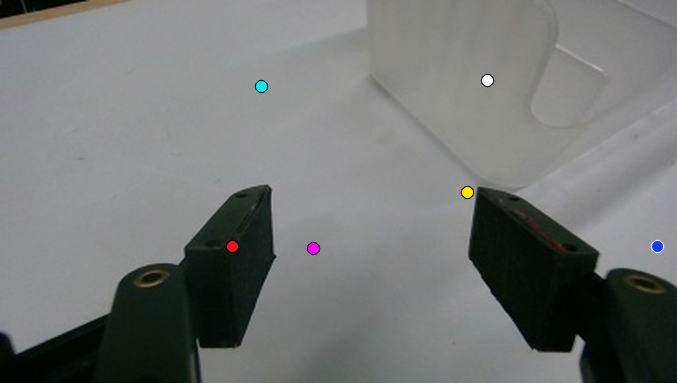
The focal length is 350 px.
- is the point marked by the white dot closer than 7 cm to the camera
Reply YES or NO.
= NO.
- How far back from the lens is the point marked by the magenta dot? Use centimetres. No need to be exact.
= 16
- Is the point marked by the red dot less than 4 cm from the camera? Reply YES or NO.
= NO.
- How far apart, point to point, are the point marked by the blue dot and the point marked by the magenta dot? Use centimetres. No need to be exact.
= 16
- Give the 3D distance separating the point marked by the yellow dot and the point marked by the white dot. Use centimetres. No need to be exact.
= 6
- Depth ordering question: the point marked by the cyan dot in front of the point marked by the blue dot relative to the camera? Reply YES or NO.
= NO.
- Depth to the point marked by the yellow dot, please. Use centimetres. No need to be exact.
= 18
